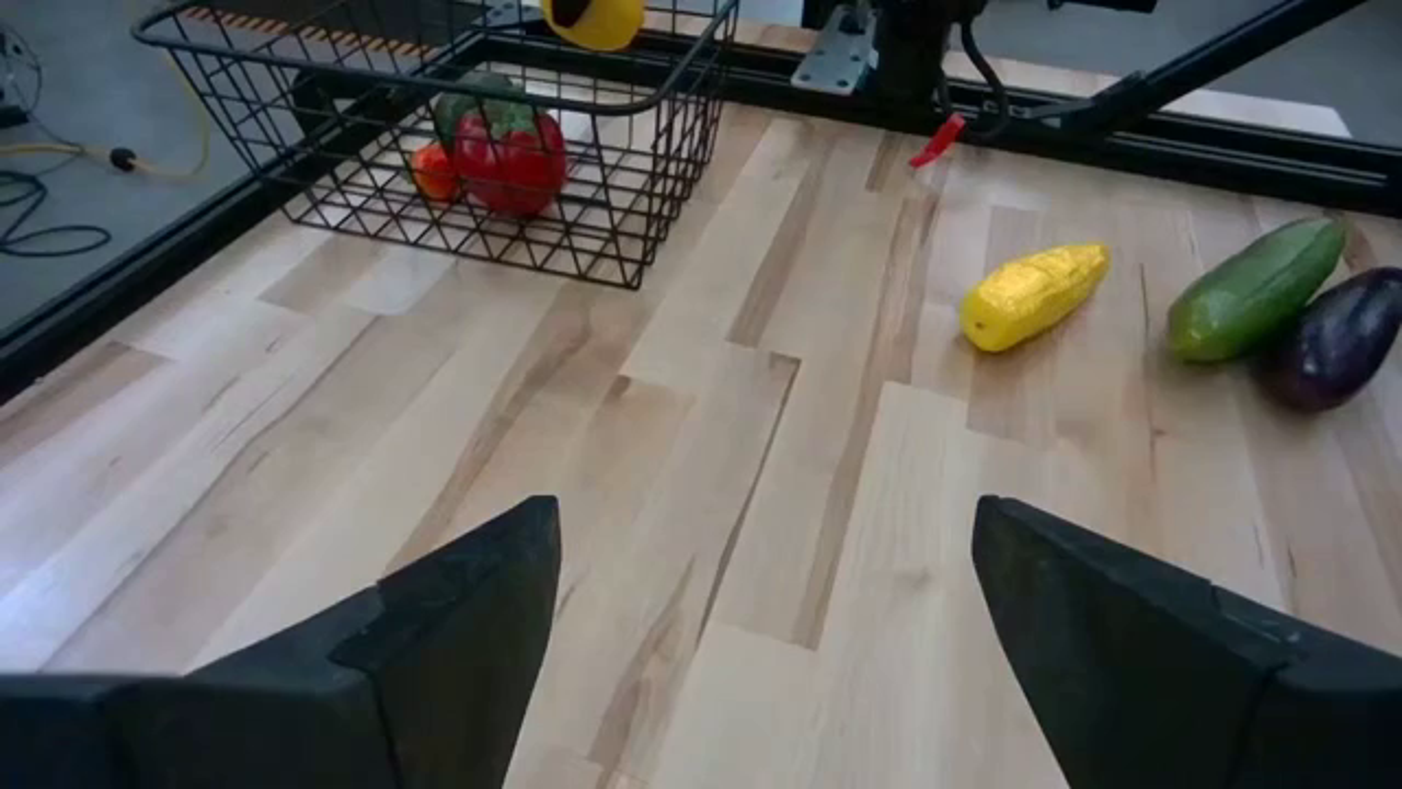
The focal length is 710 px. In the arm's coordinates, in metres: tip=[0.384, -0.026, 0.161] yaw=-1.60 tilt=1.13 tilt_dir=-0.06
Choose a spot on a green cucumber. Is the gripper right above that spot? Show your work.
Green cucumber: pixel (1243, 299)
Spot straight below the gripper: below the image
Gap right in the image ~ 0.277 m
Gap up in the image ~ 0.234 m
Image right, in the arm's axes = (cos(yaw), sin(yaw)) = (cos(-1.60), sin(-1.60)) = (-0.029, -1.000)
Image up, in the arm's axes = (-sin(yaw), cos(yaw)) = (1.000, -0.029)
Move = gap right * image right + gap up * image up = 0.277 * (-0.029, -1.000) + 0.234 * (1.000, -0.029) = (0.226, -0.284) m
Target = tip + move = (0.384, -0.026) + (0.226, -0.284) = (0.610, -0.310) m
Length of the move = sqrt(0.226**2 + (-0.284)**2) = 0.363 m
Lined up (within 0.02 m)? 0.363 >= 0.02, so no
